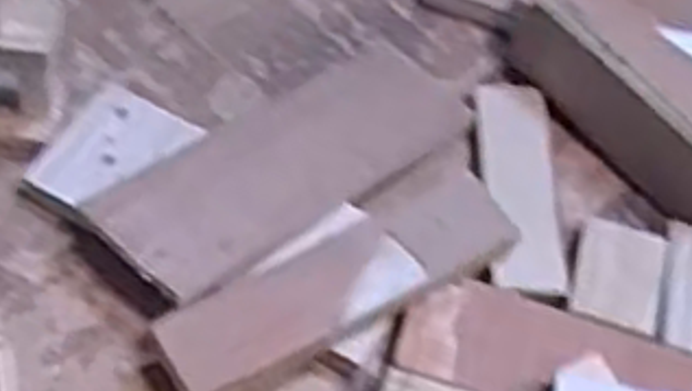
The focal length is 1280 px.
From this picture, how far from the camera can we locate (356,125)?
663mm

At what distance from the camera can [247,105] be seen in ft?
2.201

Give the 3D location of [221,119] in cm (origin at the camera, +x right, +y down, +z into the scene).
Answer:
(-6.5, -4.0, 66.3)

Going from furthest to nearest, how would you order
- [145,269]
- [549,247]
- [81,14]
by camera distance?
1. [81,14]
2. [549,247]
3. [145,269]

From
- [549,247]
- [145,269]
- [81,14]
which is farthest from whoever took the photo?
[81,14]

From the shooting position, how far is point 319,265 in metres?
0.592

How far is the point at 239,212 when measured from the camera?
604 millimetres

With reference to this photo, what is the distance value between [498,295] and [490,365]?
40 millimetres

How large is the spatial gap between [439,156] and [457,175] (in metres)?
0.017

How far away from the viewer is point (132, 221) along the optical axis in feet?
1.920

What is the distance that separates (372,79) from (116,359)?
0.684 feet

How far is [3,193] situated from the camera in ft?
2.072

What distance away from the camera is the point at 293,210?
0.616 m

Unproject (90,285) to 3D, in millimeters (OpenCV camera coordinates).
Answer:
(-123, 43, 609)

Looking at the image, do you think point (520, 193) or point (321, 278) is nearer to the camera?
point (321, 278)

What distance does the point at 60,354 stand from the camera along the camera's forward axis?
58.8 cm

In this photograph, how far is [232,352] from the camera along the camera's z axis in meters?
0.560

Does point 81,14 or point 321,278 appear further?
point 81,14

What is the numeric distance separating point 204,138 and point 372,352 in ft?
0.453

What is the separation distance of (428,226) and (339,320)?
0.234 ft

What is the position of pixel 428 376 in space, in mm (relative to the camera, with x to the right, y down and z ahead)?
(37, 82, 581)
